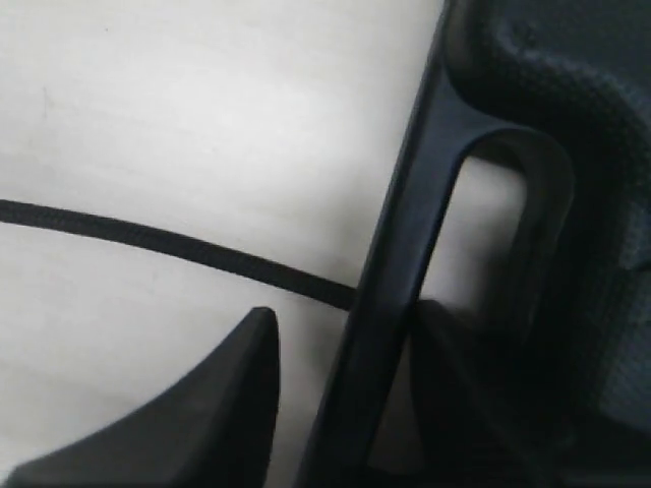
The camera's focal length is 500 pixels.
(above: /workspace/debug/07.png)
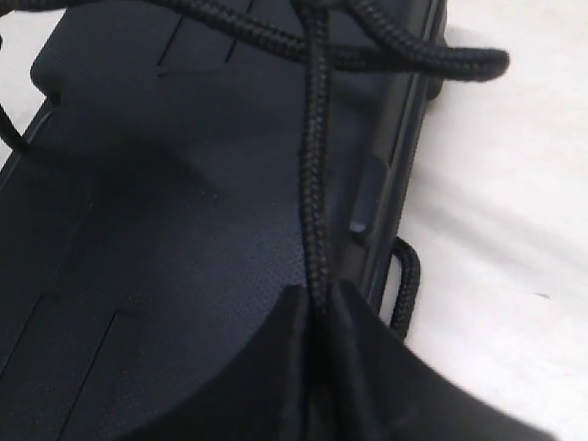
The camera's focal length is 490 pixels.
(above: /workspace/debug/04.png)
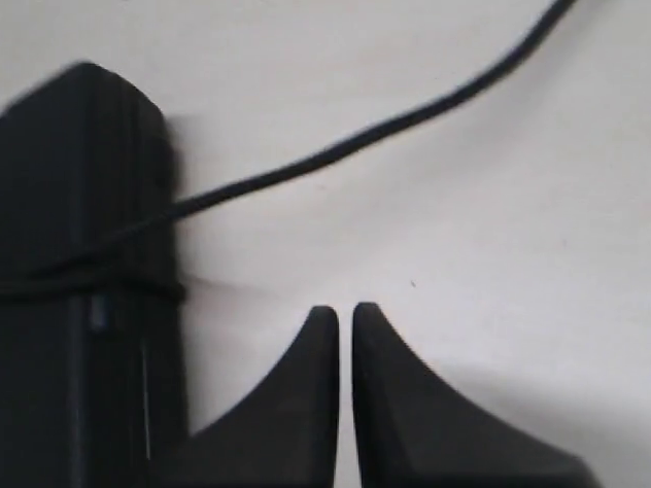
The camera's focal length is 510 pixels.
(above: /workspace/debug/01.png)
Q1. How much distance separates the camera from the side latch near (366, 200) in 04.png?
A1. 15.7 cm

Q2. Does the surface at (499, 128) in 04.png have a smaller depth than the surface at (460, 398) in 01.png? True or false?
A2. False

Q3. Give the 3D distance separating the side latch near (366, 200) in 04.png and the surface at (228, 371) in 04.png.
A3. 9.1 cm

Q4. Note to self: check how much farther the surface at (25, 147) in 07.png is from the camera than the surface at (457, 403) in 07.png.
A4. 7.6 cm

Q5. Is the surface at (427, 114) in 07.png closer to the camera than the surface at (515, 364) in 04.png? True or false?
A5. True

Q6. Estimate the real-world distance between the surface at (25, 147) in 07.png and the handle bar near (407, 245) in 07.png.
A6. 12.6 cm

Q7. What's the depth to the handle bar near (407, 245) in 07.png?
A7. 11.1 cm

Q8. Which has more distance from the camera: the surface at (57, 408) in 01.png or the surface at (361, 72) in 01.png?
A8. The surface at (361, 72) in 01.png

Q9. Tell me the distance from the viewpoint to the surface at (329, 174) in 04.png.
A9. 15.8 cm

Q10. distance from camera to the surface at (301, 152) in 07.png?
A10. 15.8 cm

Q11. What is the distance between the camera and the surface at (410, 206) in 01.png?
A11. 20.9 cm

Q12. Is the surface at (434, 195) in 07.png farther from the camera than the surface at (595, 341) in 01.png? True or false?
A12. False

